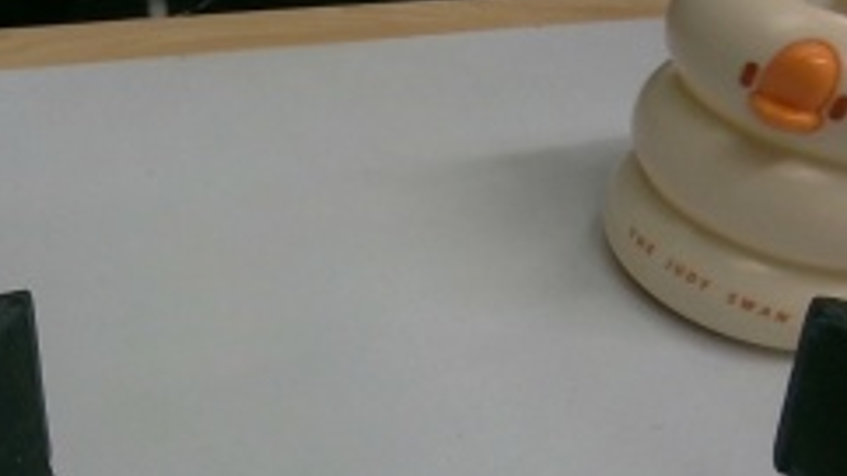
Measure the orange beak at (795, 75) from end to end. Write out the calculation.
True size: about 2.1 cm
Edges: (783, 128), (805, 39)
Apparent size = sqrt((805 - 783)^2 + (128 - 39)^2) = 92 px
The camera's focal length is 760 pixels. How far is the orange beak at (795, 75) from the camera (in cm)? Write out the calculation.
Depth = focal length * true size / apparent size = 760 * 2.1 / 92 = 17.3 cm
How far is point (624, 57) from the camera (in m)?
0.402
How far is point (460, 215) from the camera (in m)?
0.282
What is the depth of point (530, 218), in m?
0.283
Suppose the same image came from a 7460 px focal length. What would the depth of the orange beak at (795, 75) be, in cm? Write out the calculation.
Depth = focal length * true size / apparent size = 7460 * 2.1 / 92 = 170.3 cm
